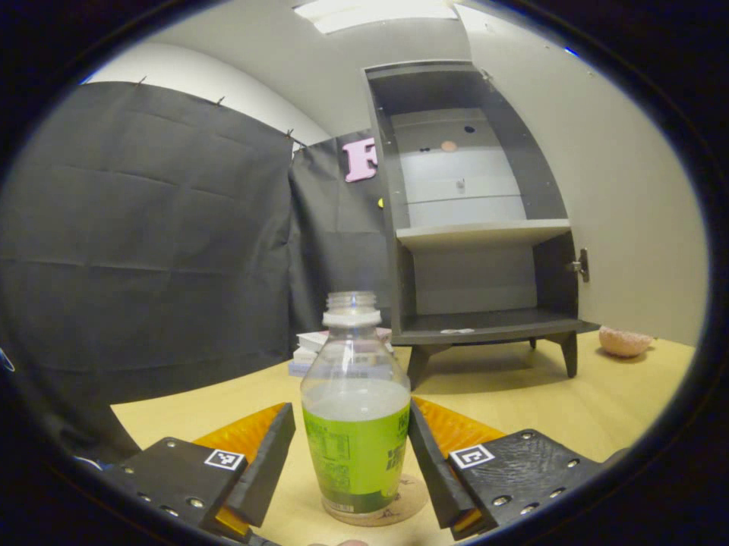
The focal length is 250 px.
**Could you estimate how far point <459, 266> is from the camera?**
68.0 centimetres

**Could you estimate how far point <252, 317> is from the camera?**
100.7 centimetres

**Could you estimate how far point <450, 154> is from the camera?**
71.0 centimetres

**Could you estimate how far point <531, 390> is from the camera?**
36.9 centimetres

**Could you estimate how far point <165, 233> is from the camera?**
70.2 centimetres

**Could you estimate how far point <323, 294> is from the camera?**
115.9 centimetres

